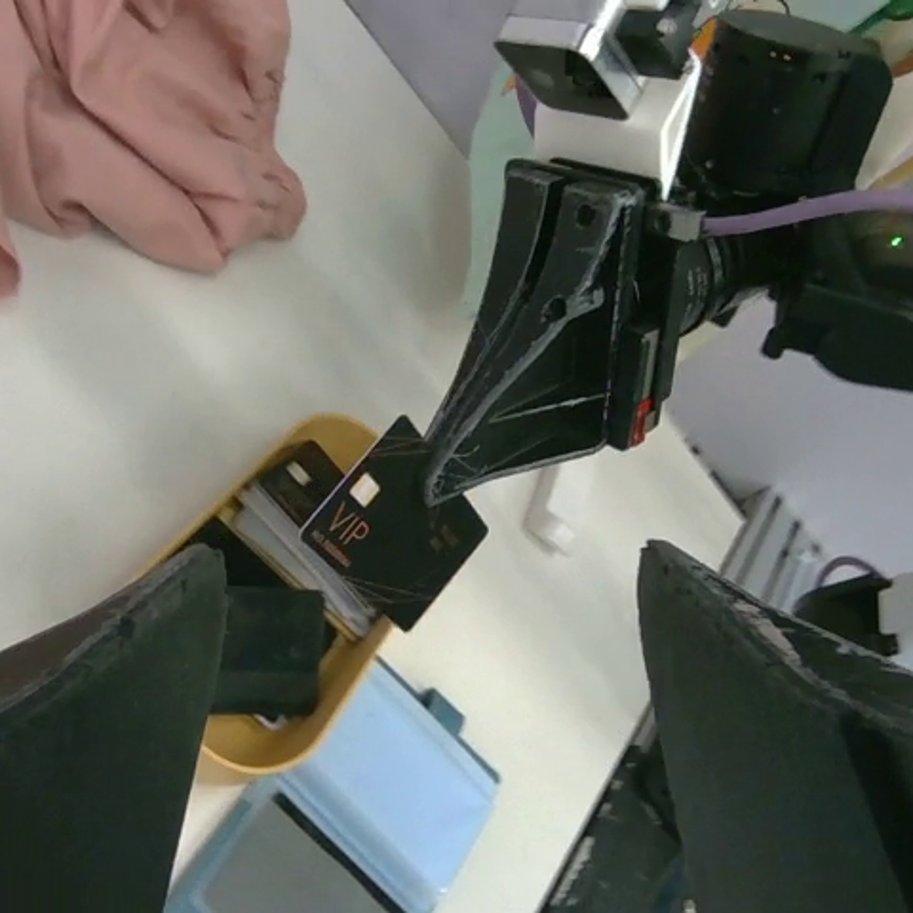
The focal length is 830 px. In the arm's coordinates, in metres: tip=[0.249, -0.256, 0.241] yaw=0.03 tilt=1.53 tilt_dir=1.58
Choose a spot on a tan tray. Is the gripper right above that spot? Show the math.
Tan tray: pixel (250, 750)
Spot straight below the gripper: (52, 821)
Offset right in the image ≈ 0.069 m
Offset up in the image ≈ 0.036 m
Image right, in the arm's axes = (cos(yaw), sin(yaw)) = (cos(0.03), sin(0.03)) = (1.000, 0.030)
Image up, in the arm's axes = (-sin(yaw), cos(yaw)) = (-0.030, 1.000)
Move = offset right · image right + offset up · image up = 0.069 · (1.000, 0.030) + 0.036 · (-0.030, 1.000) = (0.068, 0.038) m
Goal = tip + move = (0.249, -0.256) + (0.068, 0.038) = (0.317, -0.218) m
Distance to move = √(0.068² + 0.038²) = 0.078 m
Lined up (within 0.02 m)? 0.078 ≥ 0.02, so no
